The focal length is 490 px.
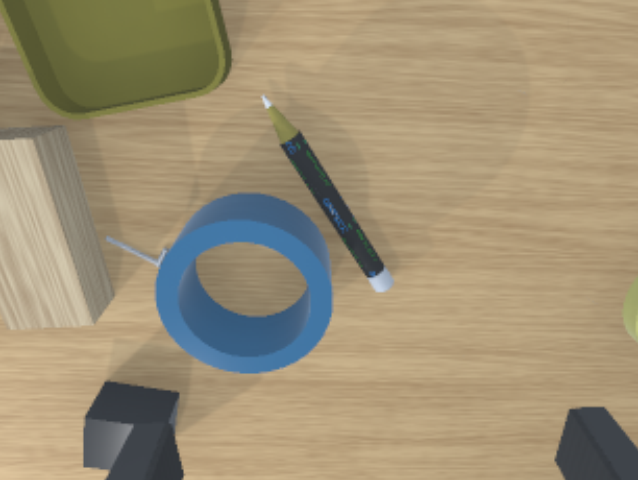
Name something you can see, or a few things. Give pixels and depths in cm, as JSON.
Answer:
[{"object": "block", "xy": [28, 224], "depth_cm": 27.7}, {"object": "marker", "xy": [330, 199], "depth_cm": 29.6}, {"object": "hex key", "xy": [138, 251], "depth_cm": 32.2}]

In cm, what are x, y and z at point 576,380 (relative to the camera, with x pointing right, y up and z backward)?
(20.3, -11.2, -36.6)

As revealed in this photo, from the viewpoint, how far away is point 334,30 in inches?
10.88

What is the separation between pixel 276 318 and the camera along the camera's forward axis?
33.5 cm

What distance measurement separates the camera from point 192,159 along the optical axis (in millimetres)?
302

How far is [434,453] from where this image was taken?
1.293 ft

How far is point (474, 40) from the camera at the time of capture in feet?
0.91

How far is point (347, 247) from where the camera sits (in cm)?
31.3

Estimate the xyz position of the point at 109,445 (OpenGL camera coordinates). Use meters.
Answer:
(-0.145, -0.145, -0.335)

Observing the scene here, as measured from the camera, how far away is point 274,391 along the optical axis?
0.37m

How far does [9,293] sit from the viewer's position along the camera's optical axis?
293mm
